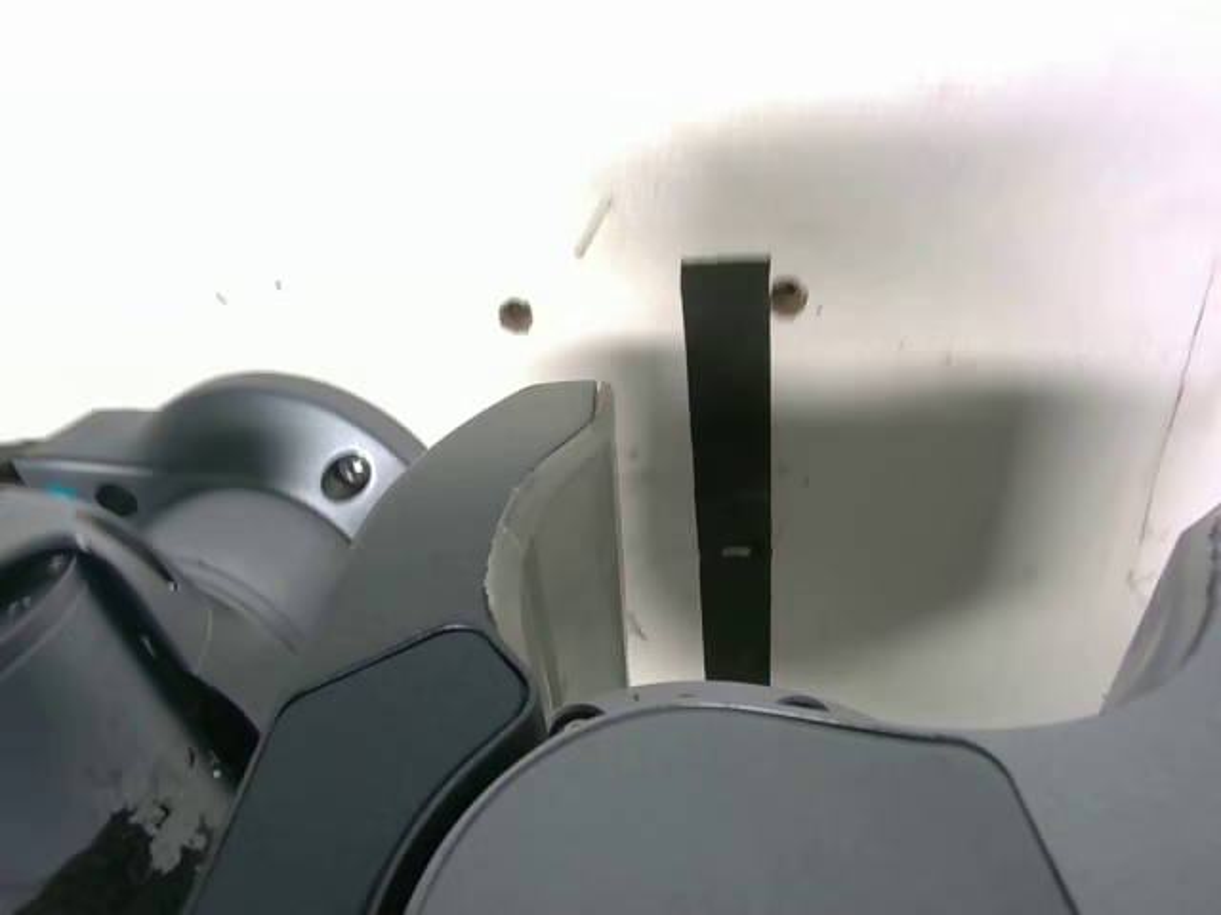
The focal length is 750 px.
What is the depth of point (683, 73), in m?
0.15
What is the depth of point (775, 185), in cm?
15.8
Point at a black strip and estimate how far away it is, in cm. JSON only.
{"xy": [727, 319], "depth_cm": 17.4}
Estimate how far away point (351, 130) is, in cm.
16.4
